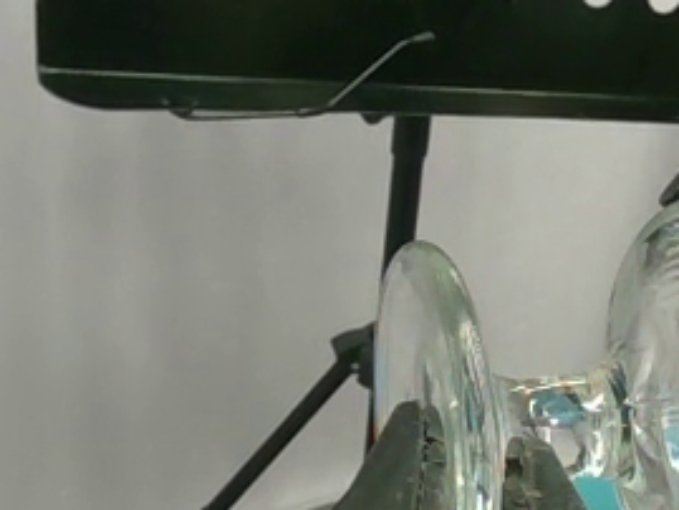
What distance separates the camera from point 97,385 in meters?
0.85

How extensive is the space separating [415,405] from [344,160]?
0.74m

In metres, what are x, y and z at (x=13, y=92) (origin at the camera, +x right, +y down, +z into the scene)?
(-0.203, -0.102, 0.742)

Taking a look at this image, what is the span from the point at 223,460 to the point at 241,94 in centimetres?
46.1

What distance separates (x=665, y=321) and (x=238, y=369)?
0.78 metres

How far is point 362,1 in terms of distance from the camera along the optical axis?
0.57 m

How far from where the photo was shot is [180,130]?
2.648ft

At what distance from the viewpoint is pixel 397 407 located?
15.0 cm

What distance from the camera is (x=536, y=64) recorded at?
600 mm

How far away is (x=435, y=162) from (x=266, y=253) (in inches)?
6.45

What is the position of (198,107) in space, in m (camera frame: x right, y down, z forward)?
(-0.065, -0.070, 0.550)

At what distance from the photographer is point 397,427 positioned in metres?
0.14

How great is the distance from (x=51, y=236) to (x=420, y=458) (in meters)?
0.69

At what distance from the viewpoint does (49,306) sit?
808 mm

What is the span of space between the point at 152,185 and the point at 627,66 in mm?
360

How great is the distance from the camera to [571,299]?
3.545ft

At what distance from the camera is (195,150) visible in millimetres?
820

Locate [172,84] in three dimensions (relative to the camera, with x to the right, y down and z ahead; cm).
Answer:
(-7.7, -8.1, 54.6)
